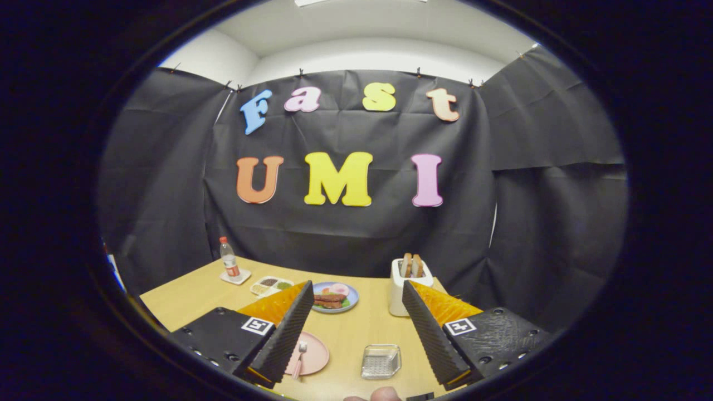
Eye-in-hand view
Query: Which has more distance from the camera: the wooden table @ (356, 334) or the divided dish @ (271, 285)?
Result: I think the divided dish.
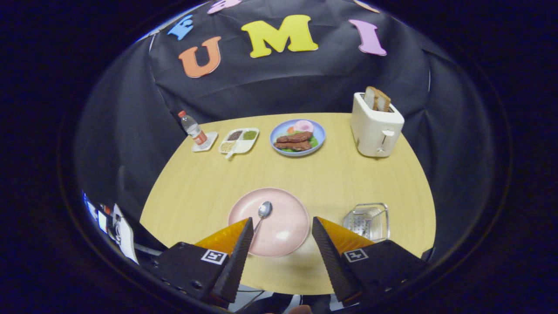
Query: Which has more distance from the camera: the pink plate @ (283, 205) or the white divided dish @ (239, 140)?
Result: I think the white divided dish.
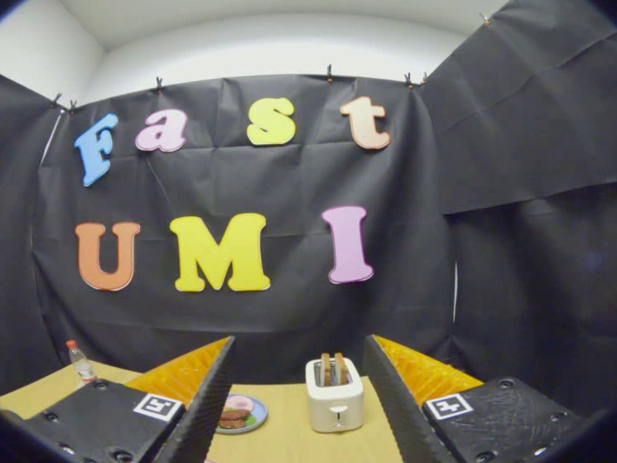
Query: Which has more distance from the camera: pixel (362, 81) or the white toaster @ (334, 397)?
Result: I think pixel (362, 81).
